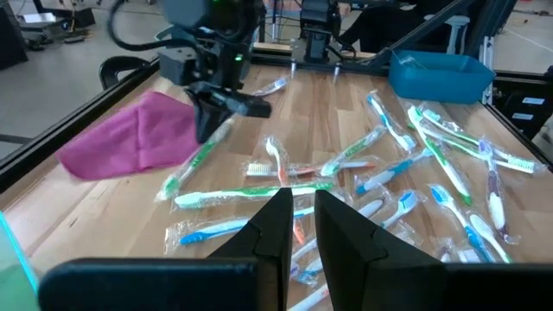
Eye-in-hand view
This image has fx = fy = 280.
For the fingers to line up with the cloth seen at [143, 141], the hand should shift 21.1 cm to the left.
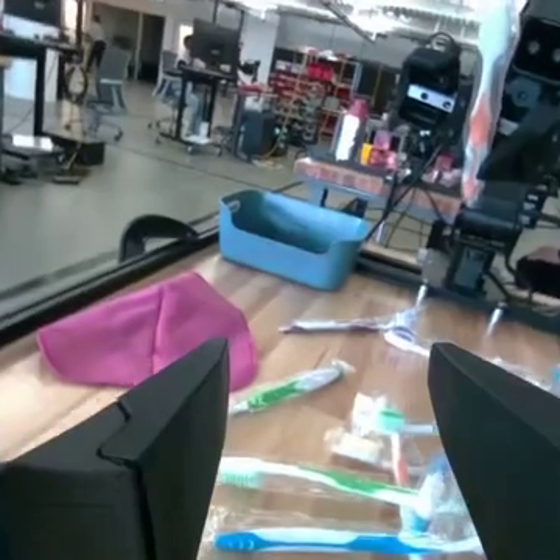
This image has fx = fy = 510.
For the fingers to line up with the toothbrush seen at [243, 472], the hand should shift 3.9 cm to the left.
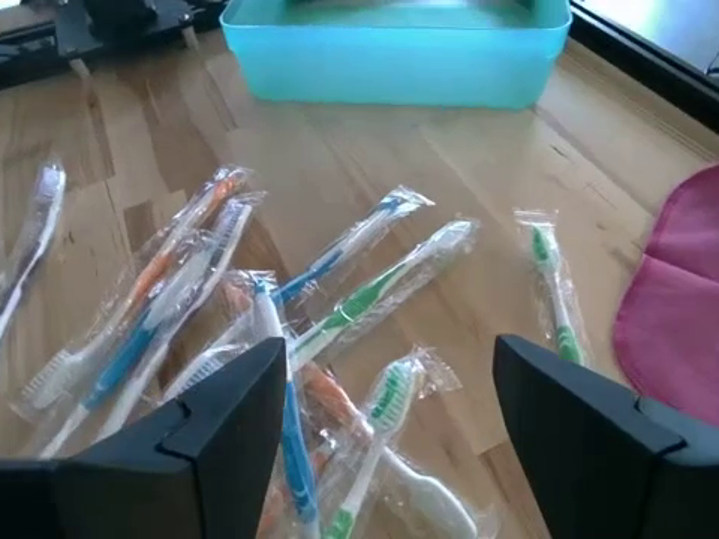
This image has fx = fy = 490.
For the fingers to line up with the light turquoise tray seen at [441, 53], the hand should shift 5.1 cm to the right.
